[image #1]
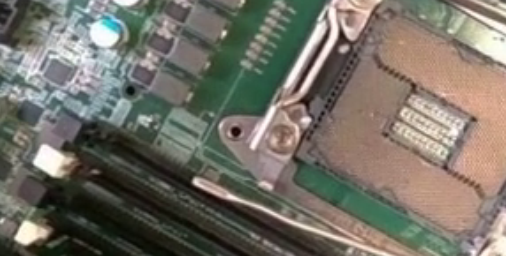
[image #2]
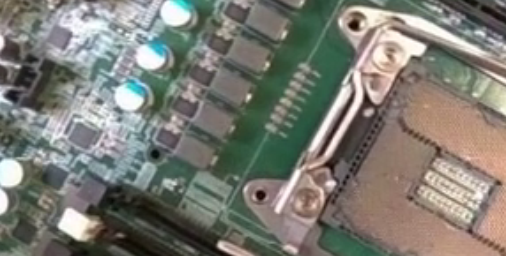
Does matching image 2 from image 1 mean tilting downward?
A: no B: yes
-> A
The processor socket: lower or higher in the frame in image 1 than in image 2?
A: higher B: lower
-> A
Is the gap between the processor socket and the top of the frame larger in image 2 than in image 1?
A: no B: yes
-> B
